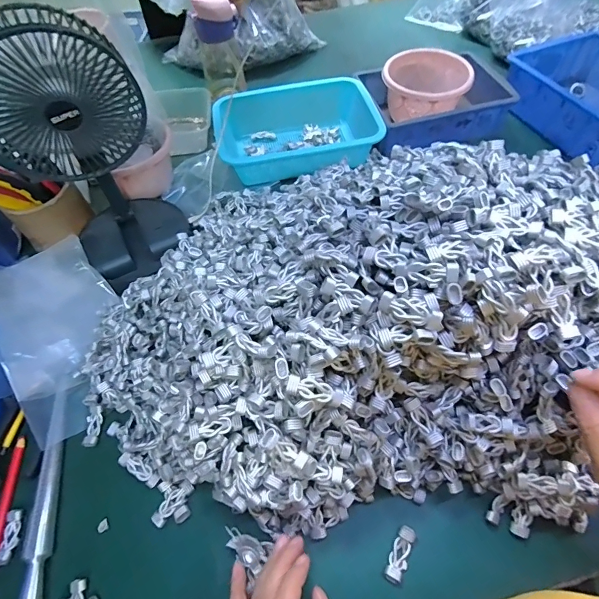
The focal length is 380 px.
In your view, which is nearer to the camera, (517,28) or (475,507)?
(475,507)

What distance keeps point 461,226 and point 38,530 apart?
480mm

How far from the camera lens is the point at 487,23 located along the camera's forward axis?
31.89 inches

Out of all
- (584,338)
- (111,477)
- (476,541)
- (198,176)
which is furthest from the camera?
(198,176)

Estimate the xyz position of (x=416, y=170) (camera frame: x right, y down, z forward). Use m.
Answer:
(0.125, -0.139, 0.404)

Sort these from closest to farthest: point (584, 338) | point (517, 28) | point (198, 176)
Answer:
point (584, 338) → point (198, 176) → point (517, 28)

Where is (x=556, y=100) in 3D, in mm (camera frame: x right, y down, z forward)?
(419, -325, 614)

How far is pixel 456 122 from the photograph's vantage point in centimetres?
63.4

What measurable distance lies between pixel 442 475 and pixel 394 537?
2.95 inches

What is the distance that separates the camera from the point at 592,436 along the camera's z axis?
0.243 m

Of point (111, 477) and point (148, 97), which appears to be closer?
point (111, 477)

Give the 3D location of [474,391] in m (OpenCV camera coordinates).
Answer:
(0.157, 0.082, 0.337)

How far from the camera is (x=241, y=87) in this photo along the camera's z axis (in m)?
0.752

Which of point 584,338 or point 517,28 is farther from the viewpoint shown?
point 517,28

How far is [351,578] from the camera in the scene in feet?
1.105

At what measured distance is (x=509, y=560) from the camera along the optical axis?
0.342m

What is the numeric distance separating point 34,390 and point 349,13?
3.581ft

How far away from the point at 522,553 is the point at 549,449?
0.317 ft

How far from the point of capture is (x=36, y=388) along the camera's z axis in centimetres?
42.7

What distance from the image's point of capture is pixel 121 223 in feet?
1.881

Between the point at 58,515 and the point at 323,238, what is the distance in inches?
14.90

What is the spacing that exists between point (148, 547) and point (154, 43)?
1108 millimetres

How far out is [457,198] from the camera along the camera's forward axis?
13.71 inches
